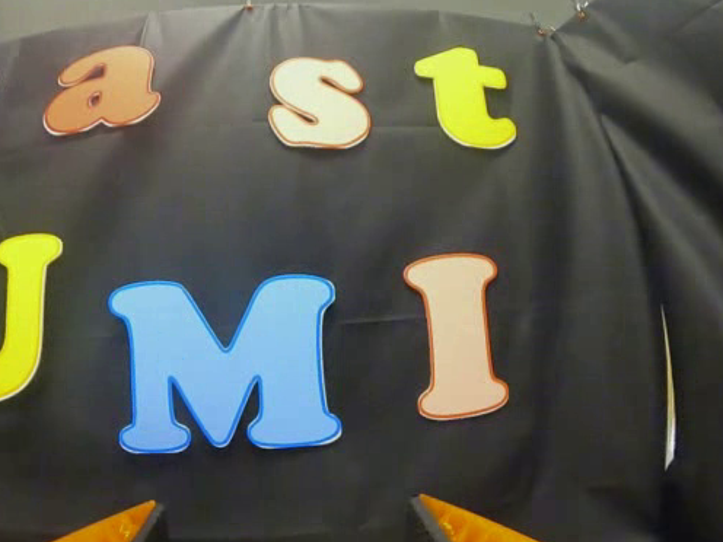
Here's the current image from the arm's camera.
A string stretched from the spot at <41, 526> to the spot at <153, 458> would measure 26 centimetres.
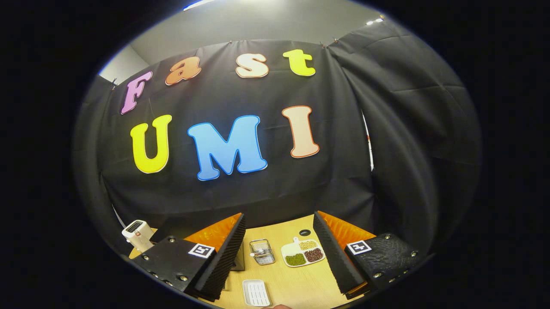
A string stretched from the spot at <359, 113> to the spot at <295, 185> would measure 57 centimetres.
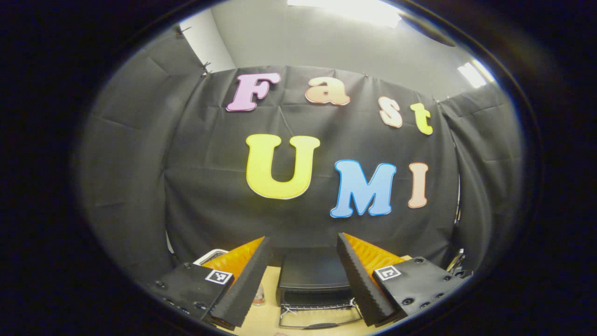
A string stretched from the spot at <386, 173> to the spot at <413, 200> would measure 29 centimetres.
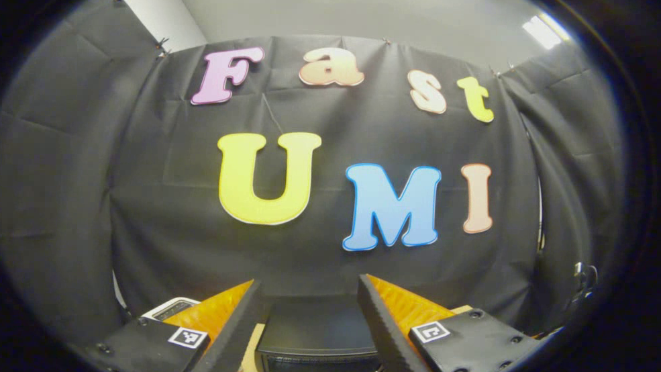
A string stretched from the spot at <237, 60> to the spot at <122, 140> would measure 65 centimetres.
